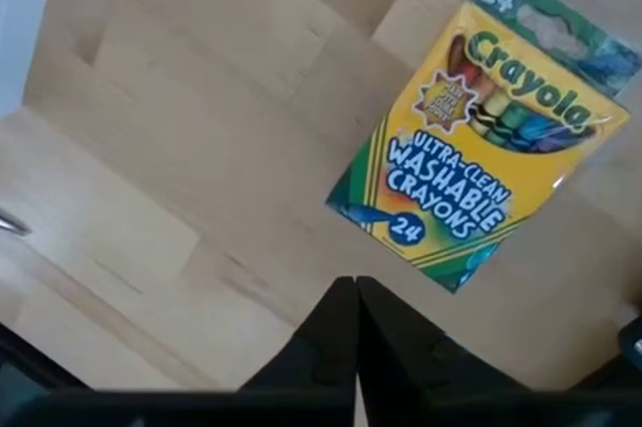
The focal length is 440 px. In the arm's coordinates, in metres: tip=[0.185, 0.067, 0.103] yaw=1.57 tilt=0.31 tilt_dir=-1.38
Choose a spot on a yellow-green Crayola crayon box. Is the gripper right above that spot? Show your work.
Yellow-green Crayola crayon box: pixel (485, 130)
Where the gripper would land: (406, 184)
Gap right in the image ≈ 0.027 m
Gap up in the image ≈ 0.024 m
Image right, in the arm's axes = (cos(yaw), sin(yaw)) = (cos(1.57), sin(1.57)) = (0.001, 1.000)
Image up, in the arm's axes = (-sin(yaw), cos(yaw)) = (-1.000, 0.001)
Move = gap right · image right + gap up · image up = 0.027 · (0.001, 1.000) + 0.024 · (-1.000, 0.001) = (-0.024, 0.027) m
Goal = tip + move = (0.185, 0.067) + (-0.024, 0.027) = (0.161, 0.094) m
Length of the move = √((-0.024)² + 0.027²) = 0.036 m
Lined up (within 0.02 m)? 0.036 ≥ 0.02, so no
